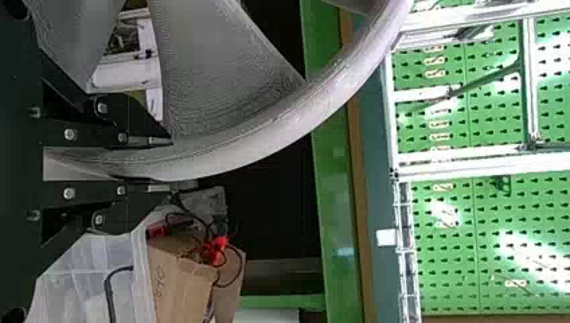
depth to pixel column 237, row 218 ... 130.6 centimetres.
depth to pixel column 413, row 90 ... 112.5 centimetres.
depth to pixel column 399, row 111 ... 116.6 centimetres.
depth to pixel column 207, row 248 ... 76.9 centimetres.
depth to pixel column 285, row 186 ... 127.2 centimetres.
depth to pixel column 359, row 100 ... 33.5 centimetres.
